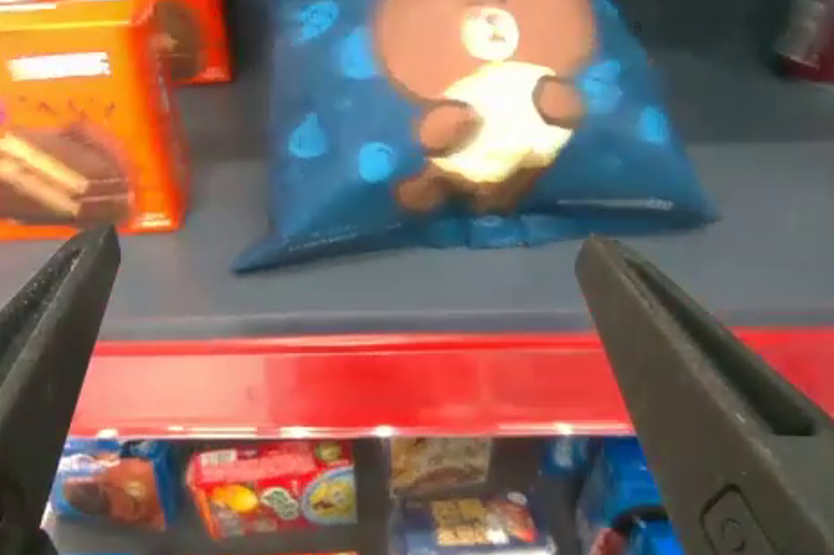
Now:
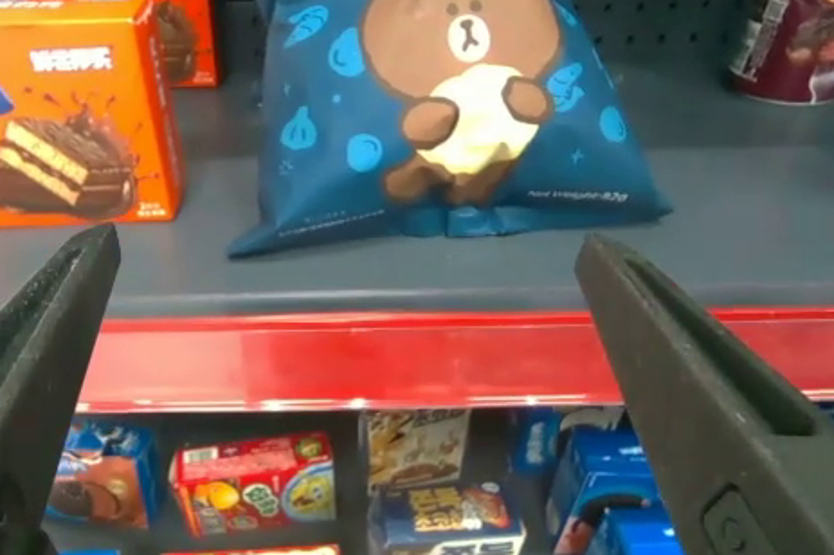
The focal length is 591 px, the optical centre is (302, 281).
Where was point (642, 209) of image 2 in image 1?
[686, 217]
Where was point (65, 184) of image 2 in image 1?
[65, 195]
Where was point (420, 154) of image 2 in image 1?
[435, 162]
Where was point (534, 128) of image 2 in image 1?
[566, 133]
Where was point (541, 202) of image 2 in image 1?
[572, 210]
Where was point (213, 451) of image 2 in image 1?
[231, 453]
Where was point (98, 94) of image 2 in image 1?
[96, 101]
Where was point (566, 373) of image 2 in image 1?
[599, 399]
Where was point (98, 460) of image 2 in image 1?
[115, 462]
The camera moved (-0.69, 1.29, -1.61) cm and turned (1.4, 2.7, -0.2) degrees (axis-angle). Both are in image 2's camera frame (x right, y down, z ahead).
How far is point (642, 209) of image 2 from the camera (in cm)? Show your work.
In image 1: (686, 217)
Lens distortion: small
Corrected for the turn = (686, 217) rotated by (-1.4, -2.7, 0.2) degrees = (647, 234)
Parallax in y = 234 − 209 = 25 px
Pixels from centre = 234 − 281 = -47 px
Depth = (focal length × move down − pixels from centre × move ahead) ÷ parallax = (591 × 1.29 − (-47) × (-1.61)) ÷ 25 = (762.39 − 75.67) ÷ 25 = 686.72 ÷ 25 = 27.5 cm
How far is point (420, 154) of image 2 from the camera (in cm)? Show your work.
In image 1: (435, 162)
Lens distortion: small
Corrected for the turn = (435, 162) rotated by (-1.4, -2.7, 0.2) degrees = (406, 178)
Parallax in y = 178 − 154 = 24 px
Pixels from centre = 178 − 281 = -103 px
Depth = (focal length × move down − pixels from centre × move ahead) ÷ parallax = (591 × 1.29 − (-103) × (-1.61)) ÷ 24 = (762.39 − 165.83) ÷ 24 = 596.56 ÷ 24 = 24.9 cm
